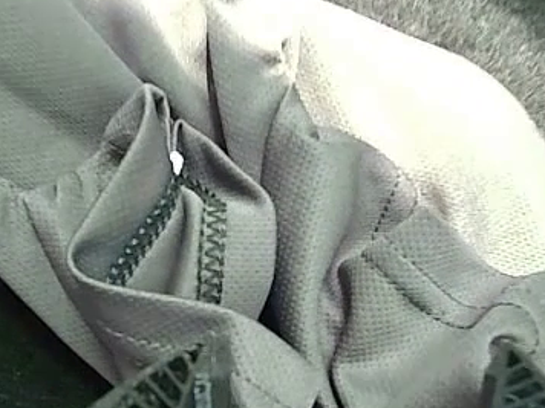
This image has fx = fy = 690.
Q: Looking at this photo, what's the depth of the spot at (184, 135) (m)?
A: ~0.167 m
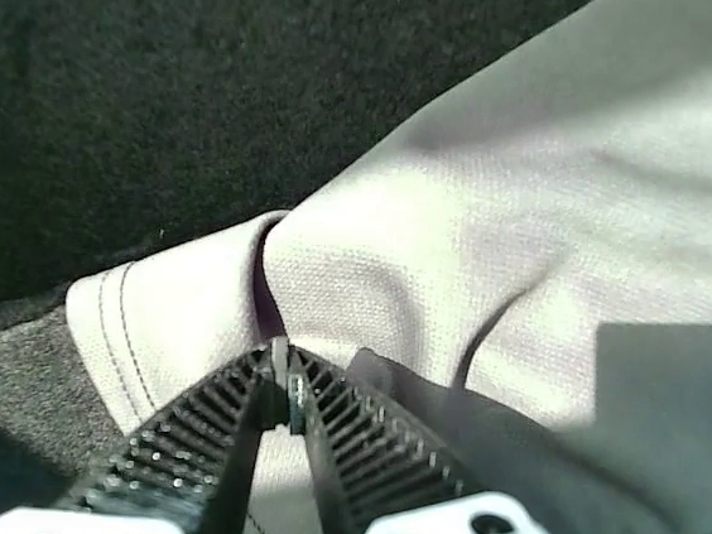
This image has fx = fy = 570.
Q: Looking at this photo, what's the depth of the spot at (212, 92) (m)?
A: ~0.152 m
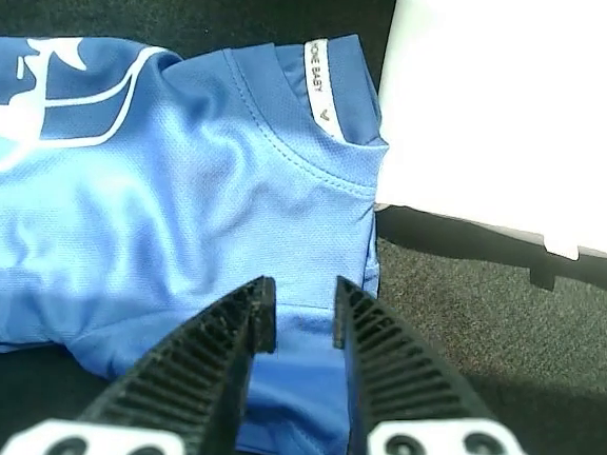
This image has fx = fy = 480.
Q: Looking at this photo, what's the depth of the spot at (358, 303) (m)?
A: ~0.123 m
